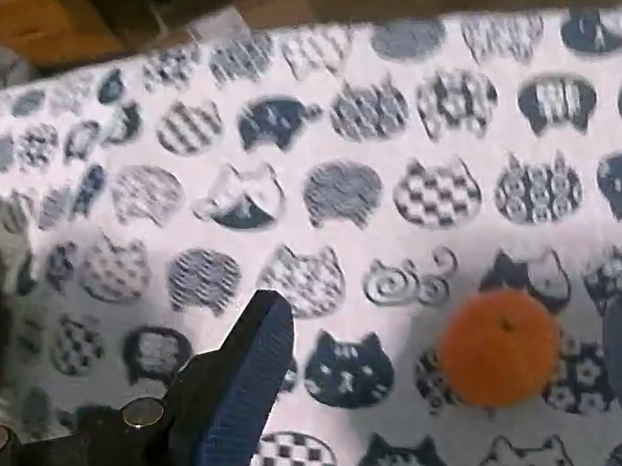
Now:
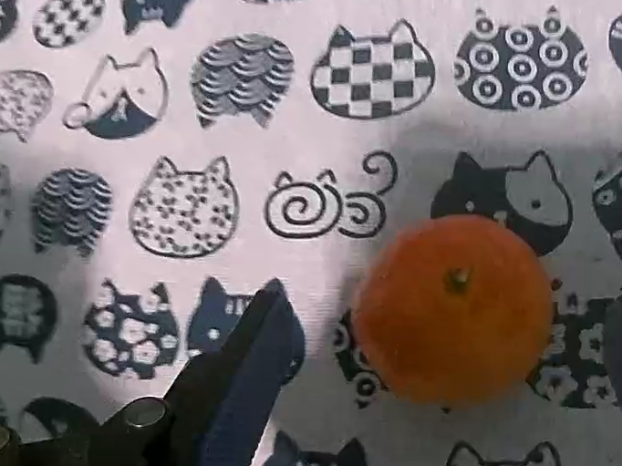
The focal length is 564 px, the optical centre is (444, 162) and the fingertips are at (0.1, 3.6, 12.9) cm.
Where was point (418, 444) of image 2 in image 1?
[471, 438]
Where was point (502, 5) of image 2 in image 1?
[526, 150]
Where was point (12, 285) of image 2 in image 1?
[150, 334]
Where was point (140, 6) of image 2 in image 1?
[255, 130]
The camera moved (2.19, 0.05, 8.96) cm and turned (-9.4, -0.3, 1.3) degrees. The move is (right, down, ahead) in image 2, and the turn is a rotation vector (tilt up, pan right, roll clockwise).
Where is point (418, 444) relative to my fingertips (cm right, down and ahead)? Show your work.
Same point in image 1: (471, 438)
Lens distortion: too large to triangulate
Depth ≈ 14.3 cm
Right of the camera ≈ -0.7 cm
Down from the camera ≈ 7.9 cm
Offset = (right, down, depth) − fingertips = (-0.7, 7.9, 14.3) − (0.1, 3.6, 12.9) = (-0.8, 4.3, 1.4) cm
Between the fingers? no
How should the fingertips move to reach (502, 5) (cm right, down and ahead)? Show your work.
Same point in image 1: (526, 150)
Lens distortion: too large to triangulate
Depth ≈ 17.7 cm
Right of the camera ≈ 1.9 cm
Down from the camera ≈ -5.1 cm
Offset = (right, down, depth) − fingertips = (1.9, -5.1, 17.7) − (0.1, 3.6, 12.9) = (1.8, -8.7, 4.8) cm
Between the fingers? no
